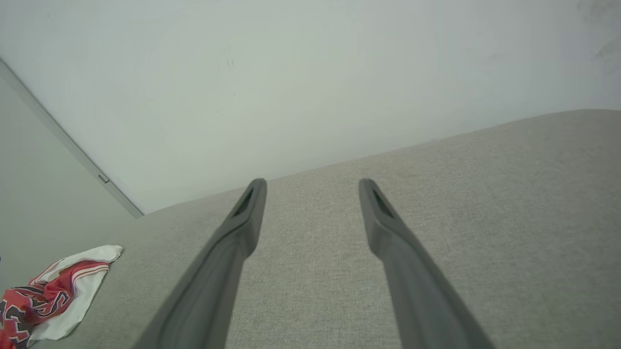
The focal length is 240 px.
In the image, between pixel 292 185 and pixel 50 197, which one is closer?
pixel 292 185

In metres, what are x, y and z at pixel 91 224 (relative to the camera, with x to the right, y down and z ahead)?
(-0.723, 0.178, 0.763)

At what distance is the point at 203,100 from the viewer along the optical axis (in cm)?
62.3

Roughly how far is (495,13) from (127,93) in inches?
35.10

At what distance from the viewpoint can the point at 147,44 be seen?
0.569m

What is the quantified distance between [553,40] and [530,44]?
0.149 feet

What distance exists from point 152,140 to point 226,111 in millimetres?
288

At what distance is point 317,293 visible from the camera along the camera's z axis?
24.3 cm

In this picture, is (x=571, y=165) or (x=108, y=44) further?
(x=108, y=44)

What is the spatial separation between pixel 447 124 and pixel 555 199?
1.169ft

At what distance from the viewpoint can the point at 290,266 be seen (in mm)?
284

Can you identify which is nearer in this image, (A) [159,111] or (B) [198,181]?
(A) [159,111]

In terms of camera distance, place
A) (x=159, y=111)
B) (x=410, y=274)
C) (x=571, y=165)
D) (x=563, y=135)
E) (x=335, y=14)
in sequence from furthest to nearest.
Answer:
(x=159, y=111)
(x=335, y=14)
(x=563, y=135)
(x=571, y=165)
(x=410, y=274)

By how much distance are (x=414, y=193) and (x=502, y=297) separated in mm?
149

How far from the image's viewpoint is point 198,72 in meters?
0.586

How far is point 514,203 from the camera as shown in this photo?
24.7 cm

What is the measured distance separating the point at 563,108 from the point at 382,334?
640 mm

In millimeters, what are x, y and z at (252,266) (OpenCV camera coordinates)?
(-74, 123, 307)

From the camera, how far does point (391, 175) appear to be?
36.7 centimetres

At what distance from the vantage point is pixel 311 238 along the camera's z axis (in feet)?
1.020

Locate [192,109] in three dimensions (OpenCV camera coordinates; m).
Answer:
(-0.317, -0.168, 0.642)

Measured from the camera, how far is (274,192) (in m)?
0.461

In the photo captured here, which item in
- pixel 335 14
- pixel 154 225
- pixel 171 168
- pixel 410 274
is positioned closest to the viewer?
pixel 410 274
